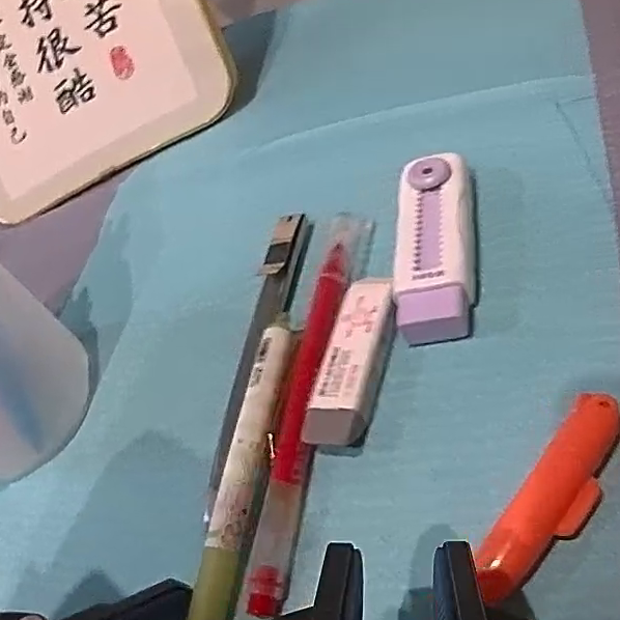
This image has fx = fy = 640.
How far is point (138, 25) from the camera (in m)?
0.287
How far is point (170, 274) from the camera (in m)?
0.260
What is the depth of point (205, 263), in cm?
25.4
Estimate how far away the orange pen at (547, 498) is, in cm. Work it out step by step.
True span ≈ 1.8 cm
Endpoints: (523, 482), (585, 523)
Span in the image = √((585 − 523)² + (523 − 482)²) = 74 px
Depth = focal length × true span / span in the image = 640 × 1.8 / 74 = 15.6 cm
